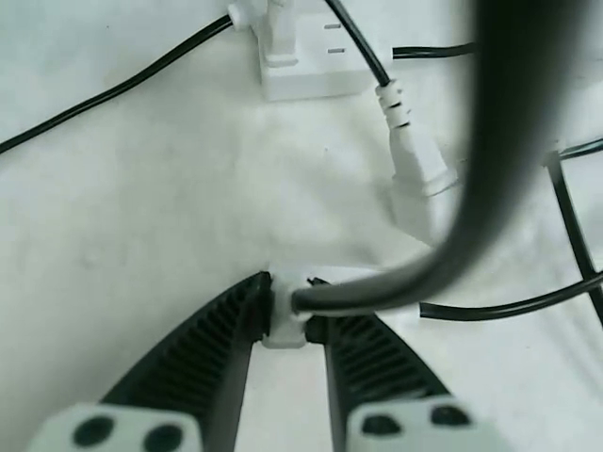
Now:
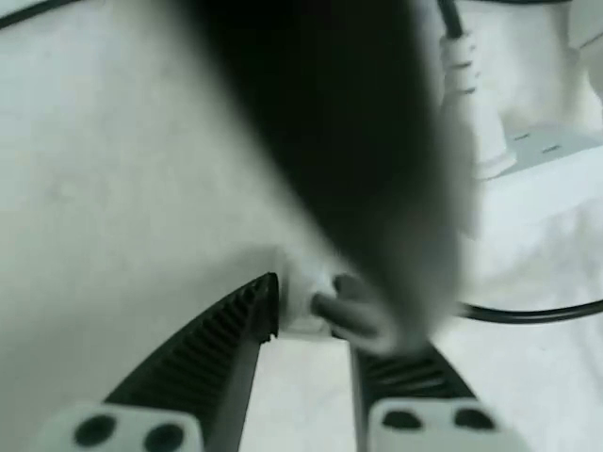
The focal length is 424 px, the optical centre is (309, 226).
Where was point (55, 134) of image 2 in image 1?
[86, 223]
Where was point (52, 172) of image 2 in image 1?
[85, 254]
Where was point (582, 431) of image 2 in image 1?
[583, 432]
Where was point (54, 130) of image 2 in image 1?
[86, 220]
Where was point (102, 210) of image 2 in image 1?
[126, 280]
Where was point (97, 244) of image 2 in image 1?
[123, 309]
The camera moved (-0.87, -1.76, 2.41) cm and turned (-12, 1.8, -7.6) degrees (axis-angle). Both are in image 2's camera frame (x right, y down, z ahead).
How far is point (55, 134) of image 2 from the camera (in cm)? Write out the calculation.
Match in image 1: (86, 223)
Lens distortion: small
Without the rotation = (86, 223) rotated by (12, -1.8, 7.6) degrees = (70, 100)
Parallax in y = 100 - 134 = -34 px
Pixels from centre = 100 - 226 = -126 px
Depth = (focal length * move down - pixels from centre * move ahead) / parallax = (424 * (-1.76) - (-126) * 2.41) / (-34) = (-746.24 - (-303.66)) / (-34) = -442.58 / (-34) = 13.0 cm
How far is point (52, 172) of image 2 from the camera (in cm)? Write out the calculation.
Match in image 1: (85, 254)
Lens distortion: small
Without the rotation = (85, 254) rotated by (12, -1.8, 7.6) degrees = (68, 133)
Parallax in y = 133 - 172 = -39 px
Pixels from centre = 133 - 226 = -93 px
Depth = (focal length * move down - pixels from centre * move ahead) / parallax = (424 * (-1.76) - (-93) * 2.41) / (-39) = (-746.24 - (-224.13)) / (-39) = -522.11 / (-39) = 13.4 cm
